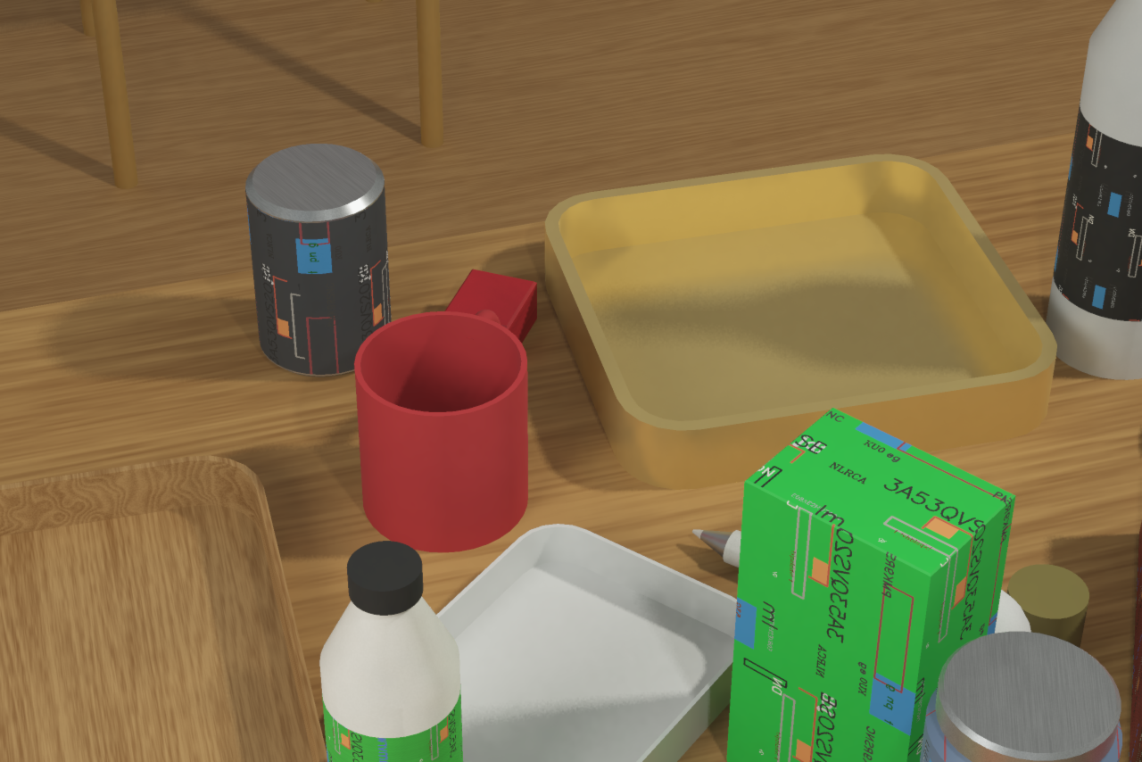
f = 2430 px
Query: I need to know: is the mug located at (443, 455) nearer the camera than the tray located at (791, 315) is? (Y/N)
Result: Y
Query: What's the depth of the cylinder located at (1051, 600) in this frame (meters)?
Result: 1.16
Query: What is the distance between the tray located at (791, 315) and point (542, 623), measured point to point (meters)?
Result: 0.29
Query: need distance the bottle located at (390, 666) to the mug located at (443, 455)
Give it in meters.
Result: 0.23
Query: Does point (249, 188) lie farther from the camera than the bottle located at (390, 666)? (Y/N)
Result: Y
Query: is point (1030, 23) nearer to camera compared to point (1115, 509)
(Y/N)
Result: N
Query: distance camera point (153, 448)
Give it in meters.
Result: 1.29
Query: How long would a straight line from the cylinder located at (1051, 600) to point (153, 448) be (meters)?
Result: 0.47
